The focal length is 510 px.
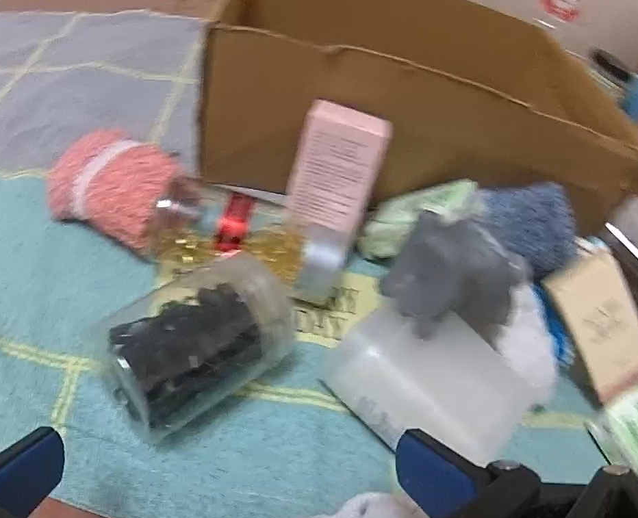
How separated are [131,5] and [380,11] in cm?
29.2

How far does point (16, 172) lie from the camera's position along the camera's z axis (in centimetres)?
28.1

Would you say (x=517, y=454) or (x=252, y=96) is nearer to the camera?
(x=517, y=454)

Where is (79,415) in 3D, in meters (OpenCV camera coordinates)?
(-0.100, 0.066, 0.191)

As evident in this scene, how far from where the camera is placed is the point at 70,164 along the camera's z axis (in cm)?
25.6

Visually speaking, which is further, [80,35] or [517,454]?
[80,35]

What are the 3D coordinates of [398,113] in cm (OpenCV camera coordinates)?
(4.5, -8.0, 27.1)

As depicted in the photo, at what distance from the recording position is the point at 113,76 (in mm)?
384

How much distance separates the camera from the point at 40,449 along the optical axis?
10.6cm

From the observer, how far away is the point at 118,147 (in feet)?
0.876

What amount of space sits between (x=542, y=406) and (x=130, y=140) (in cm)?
27.7

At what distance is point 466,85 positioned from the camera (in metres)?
0.255

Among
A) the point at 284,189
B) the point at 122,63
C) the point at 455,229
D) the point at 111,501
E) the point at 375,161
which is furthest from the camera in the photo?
the point at 122,63

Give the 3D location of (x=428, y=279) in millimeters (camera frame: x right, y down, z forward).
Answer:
(44, 8, 200)

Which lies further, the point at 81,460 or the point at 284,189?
the point at 284,189

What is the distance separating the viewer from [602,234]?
0.336 m

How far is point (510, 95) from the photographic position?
1.590ft

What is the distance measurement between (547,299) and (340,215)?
0.125m

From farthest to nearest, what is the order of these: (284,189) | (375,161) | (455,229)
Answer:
(284,189) > (375,161) > (455,229)

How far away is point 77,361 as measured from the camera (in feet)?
0.683

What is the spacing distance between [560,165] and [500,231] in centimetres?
6.4

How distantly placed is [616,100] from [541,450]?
0.585 meters

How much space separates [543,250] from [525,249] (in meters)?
0.011
